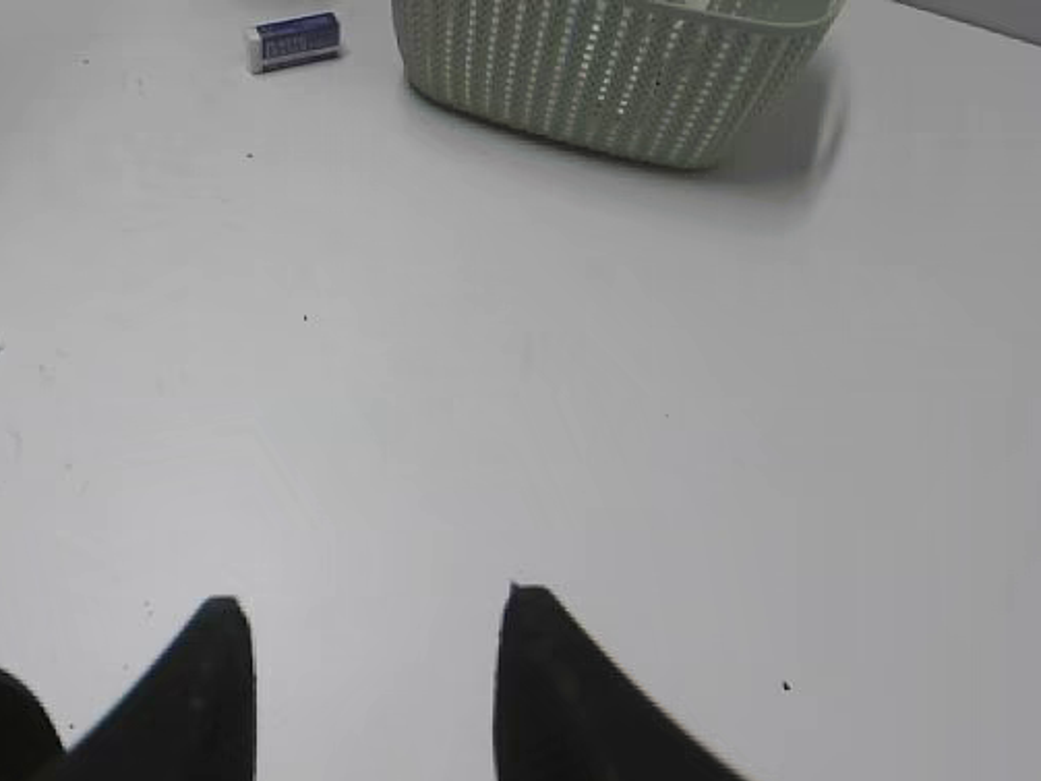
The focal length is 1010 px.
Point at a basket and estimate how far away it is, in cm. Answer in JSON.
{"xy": [657, 81], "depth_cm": 45.6}
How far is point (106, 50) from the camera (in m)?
0.525
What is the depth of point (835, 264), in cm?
47.5
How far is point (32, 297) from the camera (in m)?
0.435
